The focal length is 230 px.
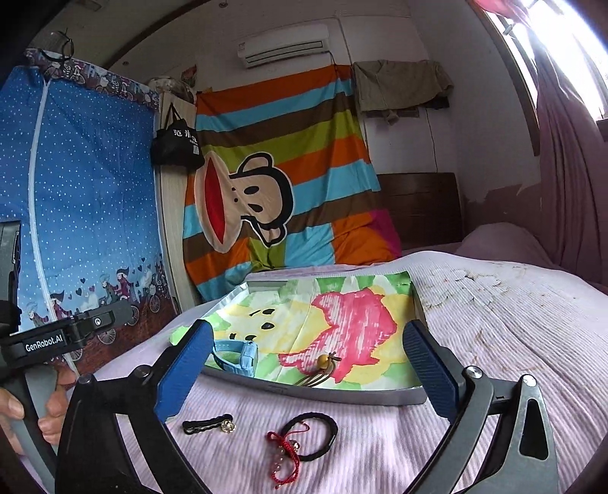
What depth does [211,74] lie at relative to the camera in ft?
5.369

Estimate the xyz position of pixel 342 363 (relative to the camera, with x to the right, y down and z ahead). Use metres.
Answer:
(0.048, 0.139, 0.277)

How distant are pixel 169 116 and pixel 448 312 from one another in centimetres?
169.7

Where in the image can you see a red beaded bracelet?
(283,452)

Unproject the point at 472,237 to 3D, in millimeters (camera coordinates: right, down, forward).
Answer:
(813, -92, 927)

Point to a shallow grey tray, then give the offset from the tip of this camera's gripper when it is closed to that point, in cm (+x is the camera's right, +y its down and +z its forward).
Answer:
(315, 393), offset (1.0, 10.6, 8.3)

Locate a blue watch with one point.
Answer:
(238, 357)

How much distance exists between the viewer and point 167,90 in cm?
104.9

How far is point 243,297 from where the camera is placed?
0.482 m

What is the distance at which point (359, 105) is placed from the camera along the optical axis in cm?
142.5

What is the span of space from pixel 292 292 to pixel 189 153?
117.2 cm

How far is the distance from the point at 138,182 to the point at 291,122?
112.6 cm

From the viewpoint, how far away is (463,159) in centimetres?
130.3

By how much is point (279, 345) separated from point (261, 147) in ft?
5.022

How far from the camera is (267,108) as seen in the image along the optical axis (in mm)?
1484

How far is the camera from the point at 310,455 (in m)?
0.146

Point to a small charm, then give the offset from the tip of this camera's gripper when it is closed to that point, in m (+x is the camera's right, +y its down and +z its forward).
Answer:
(228, 426), offset (-0.081, 0.139, 0.055)

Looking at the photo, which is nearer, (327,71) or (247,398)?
(247,398)

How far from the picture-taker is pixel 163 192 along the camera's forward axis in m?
1.171

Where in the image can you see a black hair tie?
(315, 437)

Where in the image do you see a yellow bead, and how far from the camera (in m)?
(323,367), 0.260 m

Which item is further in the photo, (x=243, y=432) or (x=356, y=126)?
(x=356, y=126)

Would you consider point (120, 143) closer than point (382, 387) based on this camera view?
No
